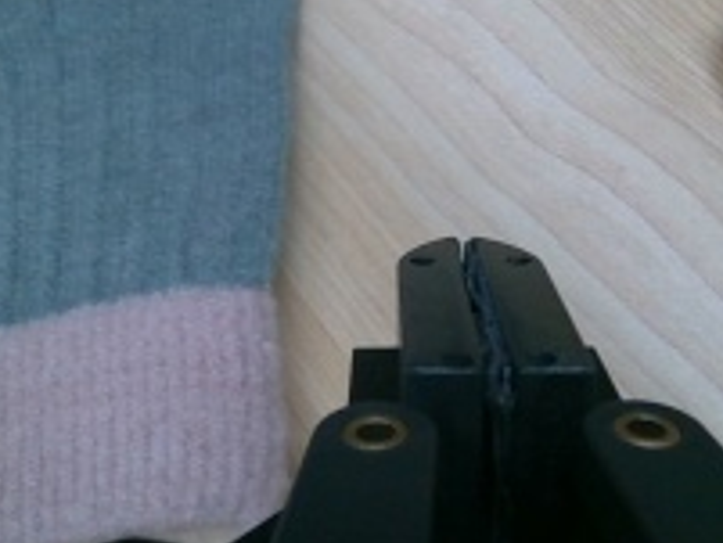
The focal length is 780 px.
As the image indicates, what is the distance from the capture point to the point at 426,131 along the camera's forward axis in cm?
19.8

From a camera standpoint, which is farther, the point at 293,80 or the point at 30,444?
the point at 293,80

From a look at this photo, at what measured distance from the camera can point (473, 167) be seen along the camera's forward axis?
0.20 meters

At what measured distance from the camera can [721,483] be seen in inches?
2.40

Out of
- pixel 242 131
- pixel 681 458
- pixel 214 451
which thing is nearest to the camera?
pixel 681 458

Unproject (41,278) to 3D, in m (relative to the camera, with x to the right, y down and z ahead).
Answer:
(-0.076, 0.002, 0.189)

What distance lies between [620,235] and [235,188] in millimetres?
93

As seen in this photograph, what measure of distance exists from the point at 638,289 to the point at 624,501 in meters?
0.13

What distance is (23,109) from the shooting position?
0.20 m

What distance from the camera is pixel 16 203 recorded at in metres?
0.19

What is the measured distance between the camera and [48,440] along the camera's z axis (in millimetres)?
178

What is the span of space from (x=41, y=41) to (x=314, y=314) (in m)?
0.10

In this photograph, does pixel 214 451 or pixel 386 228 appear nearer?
pixel 214 451

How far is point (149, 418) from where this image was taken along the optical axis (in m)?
0.17

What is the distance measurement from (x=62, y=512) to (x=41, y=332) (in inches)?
1.64

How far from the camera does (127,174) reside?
19.1cm

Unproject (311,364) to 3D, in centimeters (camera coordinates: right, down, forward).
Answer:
(-1.1, 2.2, 18.3)

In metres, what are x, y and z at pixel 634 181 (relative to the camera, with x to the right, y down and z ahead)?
(0.068, -0.022, 0.190)

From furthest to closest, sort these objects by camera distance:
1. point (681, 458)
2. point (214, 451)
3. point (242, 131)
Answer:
point (242, 131) → point (214, 451) → point (681, 458)

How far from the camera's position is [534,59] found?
0.20 metres

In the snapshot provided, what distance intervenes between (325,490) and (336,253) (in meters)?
0.13

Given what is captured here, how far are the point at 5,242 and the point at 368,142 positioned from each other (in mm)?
91

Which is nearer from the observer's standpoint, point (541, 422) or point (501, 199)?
point (541, 422)
